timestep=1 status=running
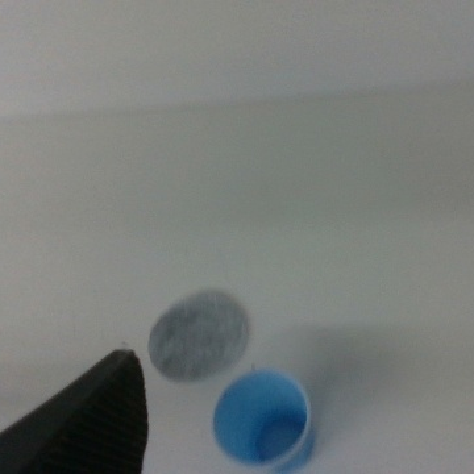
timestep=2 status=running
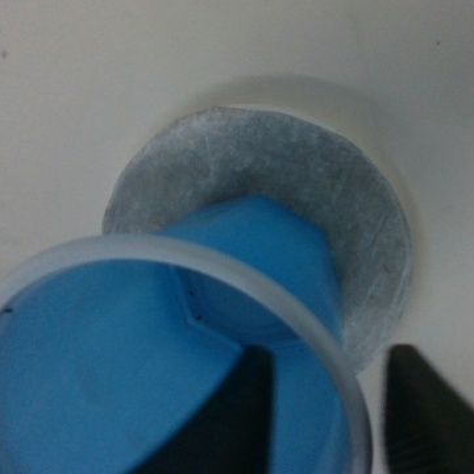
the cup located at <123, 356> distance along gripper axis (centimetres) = 4.1
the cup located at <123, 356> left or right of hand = left
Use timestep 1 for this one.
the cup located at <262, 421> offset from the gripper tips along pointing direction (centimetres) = 28.7
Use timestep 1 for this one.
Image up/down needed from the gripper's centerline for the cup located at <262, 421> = down
